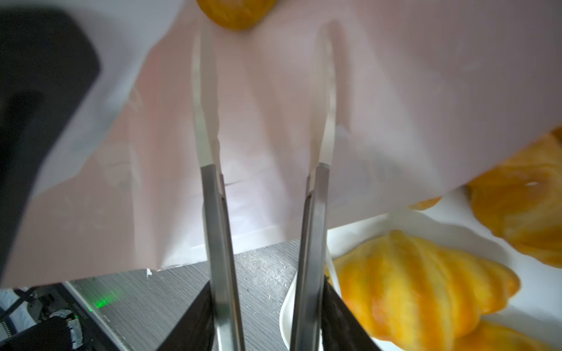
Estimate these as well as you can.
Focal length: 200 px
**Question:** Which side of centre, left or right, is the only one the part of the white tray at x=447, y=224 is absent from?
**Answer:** Left.

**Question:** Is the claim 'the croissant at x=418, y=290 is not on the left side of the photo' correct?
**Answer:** Yes.

